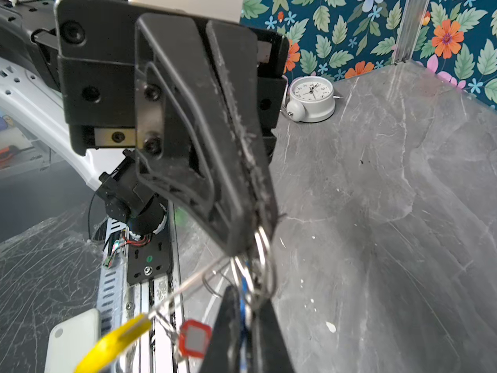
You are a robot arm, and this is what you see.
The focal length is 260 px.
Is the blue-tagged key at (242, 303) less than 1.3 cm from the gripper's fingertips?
no

